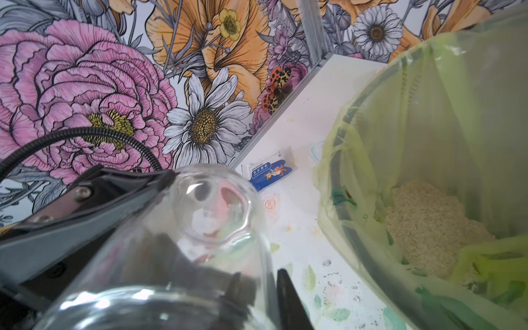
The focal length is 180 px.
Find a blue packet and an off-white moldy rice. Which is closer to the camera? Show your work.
Blue packet: pixel (272, 170), depth ≈ 47.5 cm
Off-white moldy rice: pixel (429, 227), depth ≈ 27.8 cm
Compare the depths: 27.8 < 47.5
Answer: off-white moldy rice
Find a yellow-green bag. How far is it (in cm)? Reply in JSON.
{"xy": [435, 124], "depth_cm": 19.5}
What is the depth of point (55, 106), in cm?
34.3
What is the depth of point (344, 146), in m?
0.17
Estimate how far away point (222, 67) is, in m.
0.48
